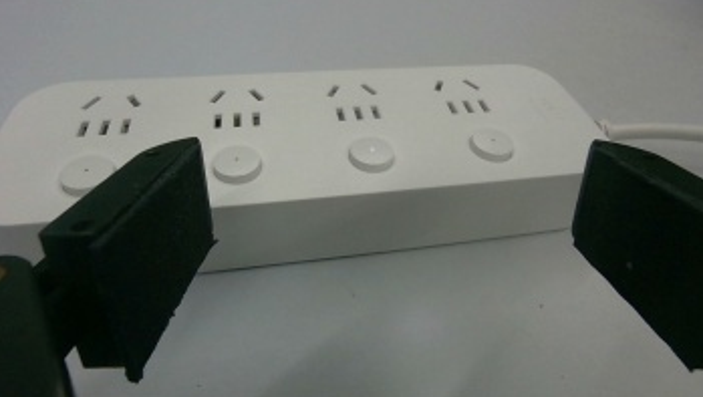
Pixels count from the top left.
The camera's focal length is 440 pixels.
Measured from the camera, point (214, 305) is 138 mm away.
Looking through the camera, point (319, 224) is about 137 mm away.
In this image, the depth of point (548, 164) is roughly 144 mm.
Point (627, 317) and point (331, 321) sit about 96 mm from each other.
Point (278, 226) and point (214, 305) are 32 mm apart.
The distance between the lens and point (331, 321) is 136 mm.
The estimated depth of point (627, 317) from the camera is 141 mm.
